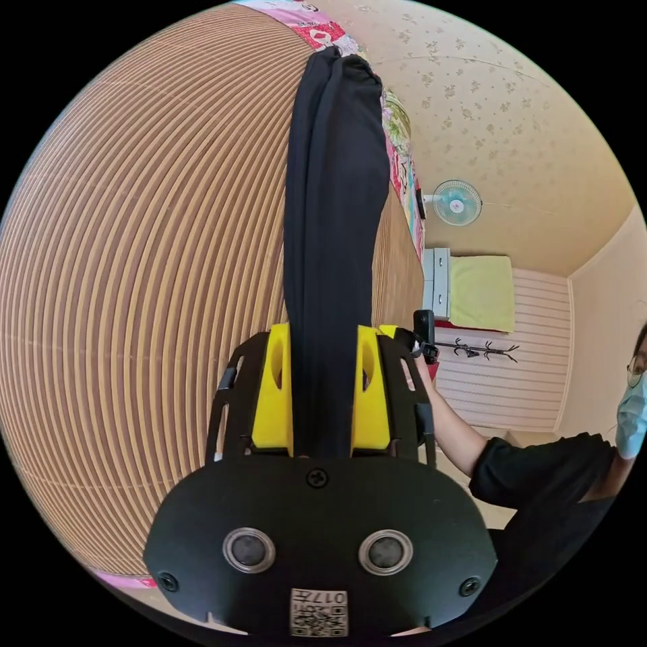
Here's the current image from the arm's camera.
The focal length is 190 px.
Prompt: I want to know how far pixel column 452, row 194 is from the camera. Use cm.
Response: 89.3 centimetres

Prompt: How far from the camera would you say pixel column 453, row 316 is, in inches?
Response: 72.8 inches

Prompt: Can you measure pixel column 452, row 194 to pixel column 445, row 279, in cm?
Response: 109.0 centimetres

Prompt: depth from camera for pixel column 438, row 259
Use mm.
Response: 1854 millimetres

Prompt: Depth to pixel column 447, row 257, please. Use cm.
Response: 180.2 centimetres

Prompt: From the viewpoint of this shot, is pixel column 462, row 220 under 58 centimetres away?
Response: No

